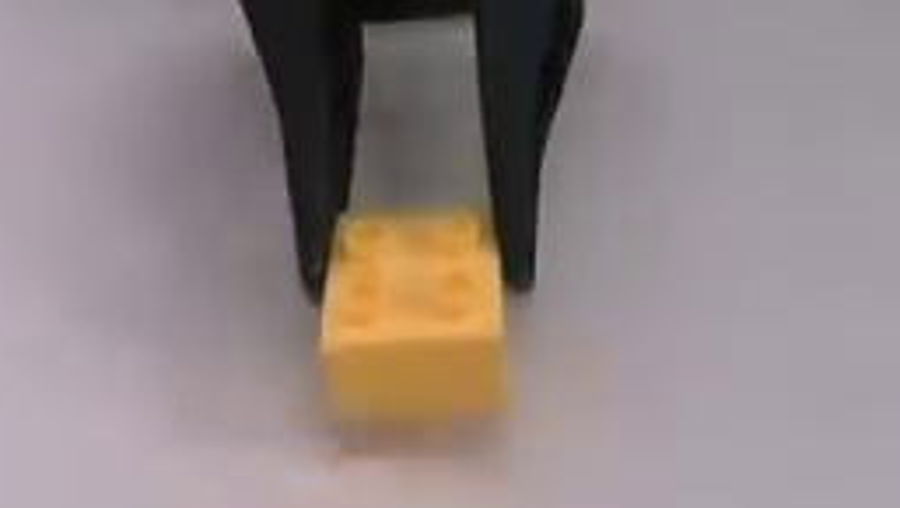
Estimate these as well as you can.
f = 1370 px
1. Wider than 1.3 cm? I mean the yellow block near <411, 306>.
Yes.
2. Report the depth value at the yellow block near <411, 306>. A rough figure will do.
24 cm.
